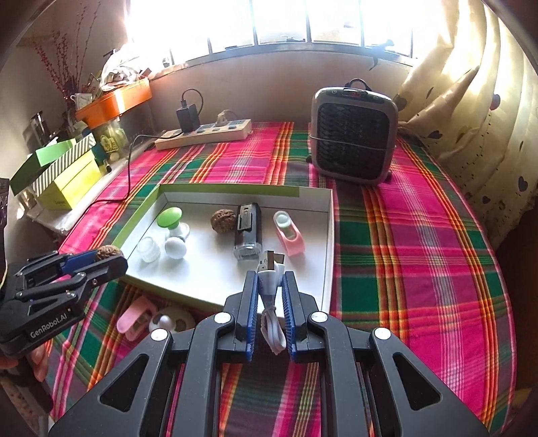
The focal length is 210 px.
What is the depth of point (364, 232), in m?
0.220
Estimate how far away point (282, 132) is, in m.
0.440
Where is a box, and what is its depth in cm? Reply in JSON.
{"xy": [200, 281], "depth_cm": 19.6}
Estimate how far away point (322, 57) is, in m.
0.375
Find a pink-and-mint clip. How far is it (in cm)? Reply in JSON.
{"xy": [290, 237], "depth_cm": 20.3}
